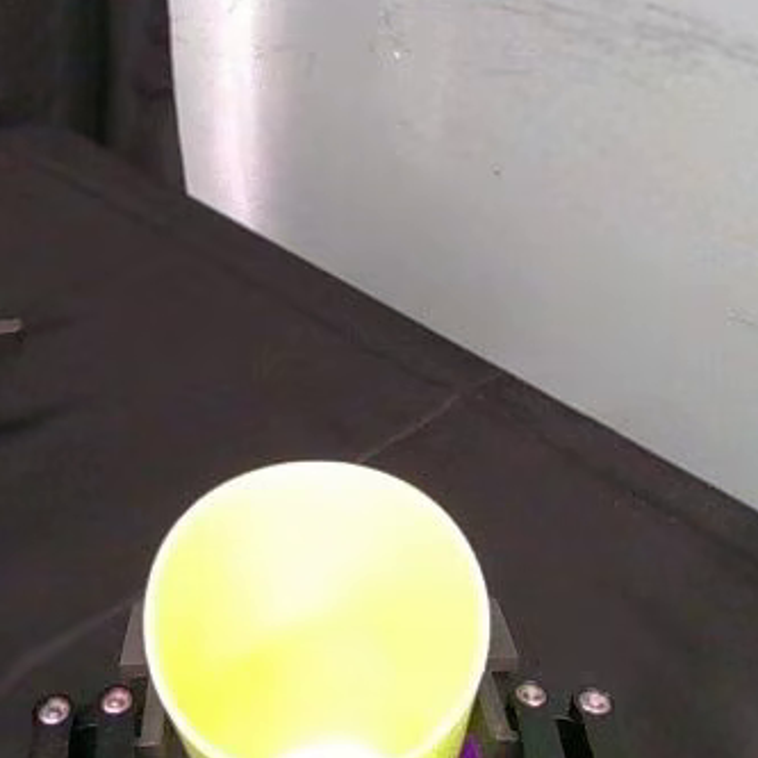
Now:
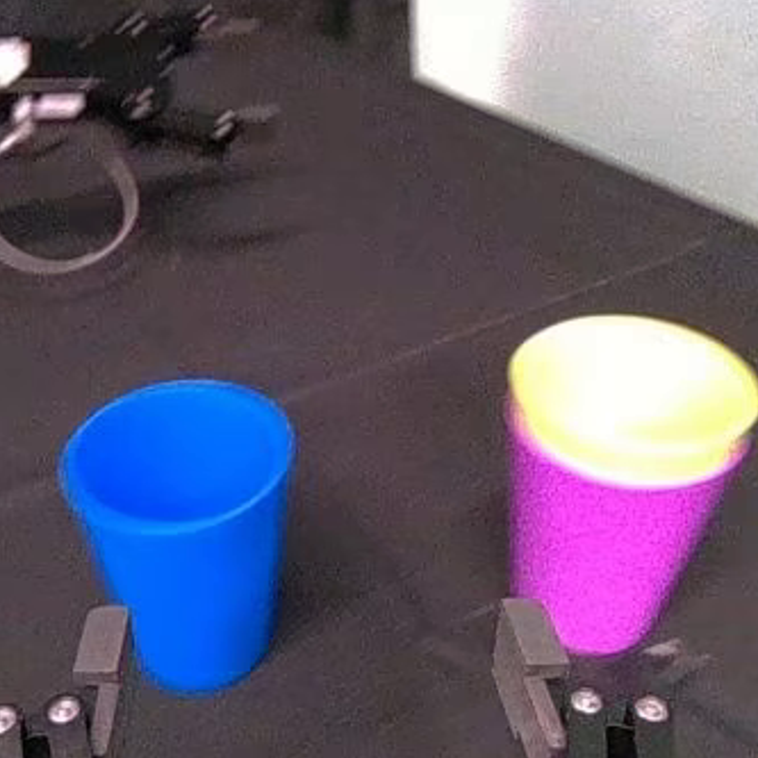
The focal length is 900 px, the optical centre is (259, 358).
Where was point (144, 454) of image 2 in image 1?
out of view
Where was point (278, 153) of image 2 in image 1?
[36, 302]
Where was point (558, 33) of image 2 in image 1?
[318, 121]
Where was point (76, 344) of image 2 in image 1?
out of view
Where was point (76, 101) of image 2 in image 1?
out of view
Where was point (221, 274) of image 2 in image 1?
out of view
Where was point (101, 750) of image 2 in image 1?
on the gripper
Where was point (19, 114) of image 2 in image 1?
out of view
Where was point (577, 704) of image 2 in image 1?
on the gripper
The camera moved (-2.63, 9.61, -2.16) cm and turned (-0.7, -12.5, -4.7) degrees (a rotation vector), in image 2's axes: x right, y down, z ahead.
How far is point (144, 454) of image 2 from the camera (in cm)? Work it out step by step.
In image 1: out of view, so can't triangulate
Depth: about 28.5 cm
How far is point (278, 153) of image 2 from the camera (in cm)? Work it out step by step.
In image 1: (36, 302)
Lens distortion: small
Without the rotation = (36, 302) rotated by (0.7, 12.5, 4.7) degrees = (242, 283)
Shift in y = 283 - 153 = 130 px
Pixels from centre = 283 - 358 = -75 px
Depth = (focal length * move down - pixels from centre * move ahead) / shift = (900 * 9.61 - (-75) * (-2.16)) / 130 = (8649 - 162) / 130 = 8487 / 130 = 65.3 cm
